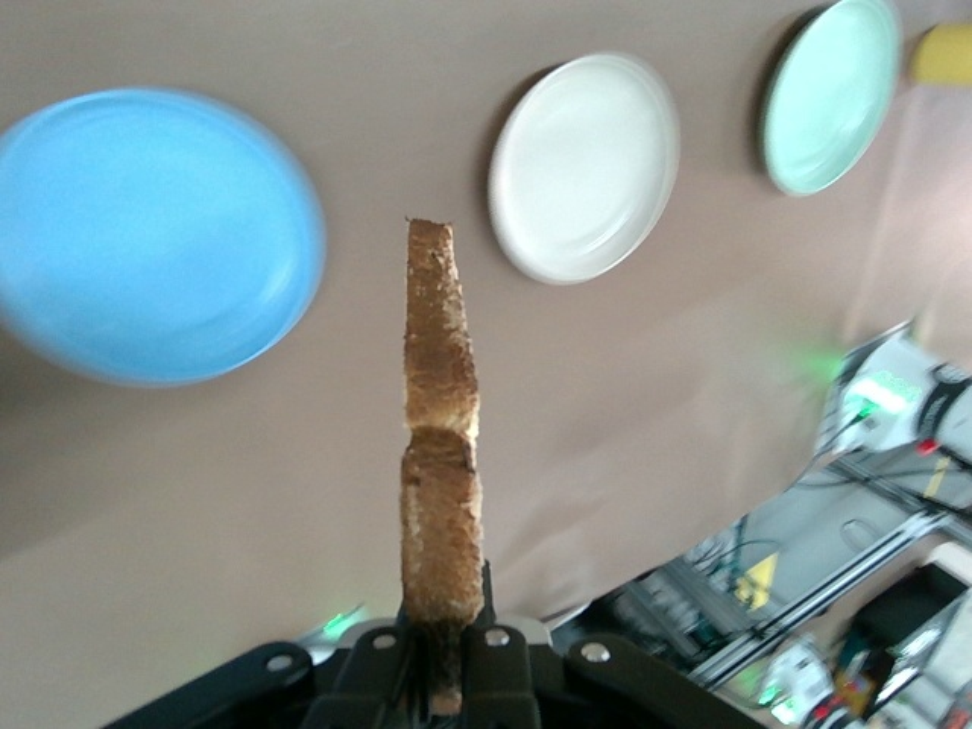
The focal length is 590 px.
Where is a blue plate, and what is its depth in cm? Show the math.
Pixel: (152, 237)
Edge pixels: (163, 90), (163, 385)
Size in pixels = 385 - 90 = 295 px
Real size ~ 20.3 cm
Distance = focal length * real size / size in pixels = 590 * 20.3 / 295 = 40.6 cm
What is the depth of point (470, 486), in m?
0.123
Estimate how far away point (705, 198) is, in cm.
64.8
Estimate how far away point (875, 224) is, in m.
0.831
